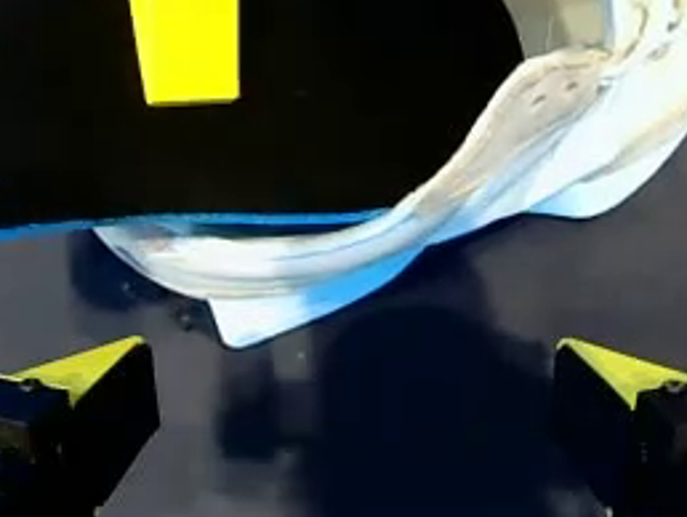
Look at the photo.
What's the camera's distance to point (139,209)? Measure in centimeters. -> Roughly 10.5 cm
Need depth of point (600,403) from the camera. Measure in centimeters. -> Roughly 9.0 cm
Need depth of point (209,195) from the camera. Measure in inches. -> Roughly 4.4 in
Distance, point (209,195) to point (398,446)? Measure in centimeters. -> Roughly 13.9 cm
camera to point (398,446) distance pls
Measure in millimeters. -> Roughly 210 mm
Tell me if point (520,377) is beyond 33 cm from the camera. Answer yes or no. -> No
